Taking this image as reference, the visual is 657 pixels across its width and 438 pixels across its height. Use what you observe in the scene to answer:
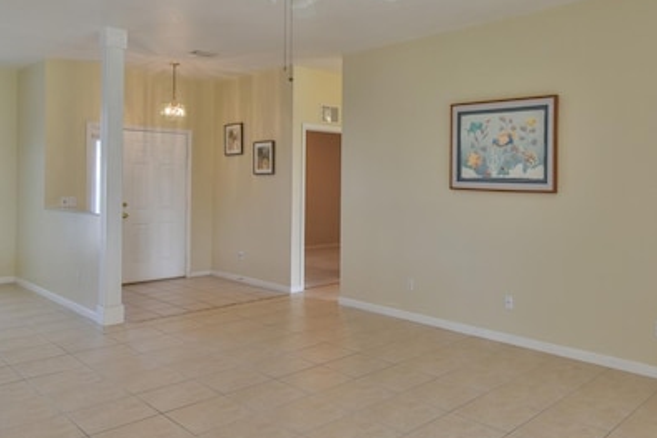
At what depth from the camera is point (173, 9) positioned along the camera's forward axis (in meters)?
4.47

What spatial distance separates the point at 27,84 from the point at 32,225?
1694 mm

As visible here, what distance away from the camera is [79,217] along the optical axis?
19.4 feet

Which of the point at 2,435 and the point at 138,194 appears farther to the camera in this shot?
the point at 138,194

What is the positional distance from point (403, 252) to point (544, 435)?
265 centimetres

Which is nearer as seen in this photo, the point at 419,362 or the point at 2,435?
the point at 2,435

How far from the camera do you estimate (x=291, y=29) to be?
4969mm

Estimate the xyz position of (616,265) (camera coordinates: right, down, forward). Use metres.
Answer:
(2.04, 0.33, 3.91)

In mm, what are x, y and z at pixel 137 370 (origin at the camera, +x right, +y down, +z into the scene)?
(-1299, 1031, 4172)

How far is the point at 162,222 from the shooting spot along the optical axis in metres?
7.67

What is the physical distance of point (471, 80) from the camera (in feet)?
15.7

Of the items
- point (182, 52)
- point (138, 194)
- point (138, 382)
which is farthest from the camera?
point (138, 194)

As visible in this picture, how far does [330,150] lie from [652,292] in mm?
7969

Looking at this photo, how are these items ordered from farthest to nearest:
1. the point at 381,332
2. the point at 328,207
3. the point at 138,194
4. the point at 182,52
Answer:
1. the point at 328,207
2. the point at 138,194
3. the point at 182,52
4. the point at 381,332

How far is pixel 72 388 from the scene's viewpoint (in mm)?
3849

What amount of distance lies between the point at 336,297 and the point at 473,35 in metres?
3.24

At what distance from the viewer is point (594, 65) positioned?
394cm

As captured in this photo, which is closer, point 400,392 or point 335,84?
point 400,392

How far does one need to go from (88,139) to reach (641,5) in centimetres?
594

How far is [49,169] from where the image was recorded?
672 cm

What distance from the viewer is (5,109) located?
7337 millimetres

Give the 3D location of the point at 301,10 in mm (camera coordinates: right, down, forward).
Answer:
(-151, -1226, 3314)

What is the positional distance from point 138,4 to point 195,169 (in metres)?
3.63
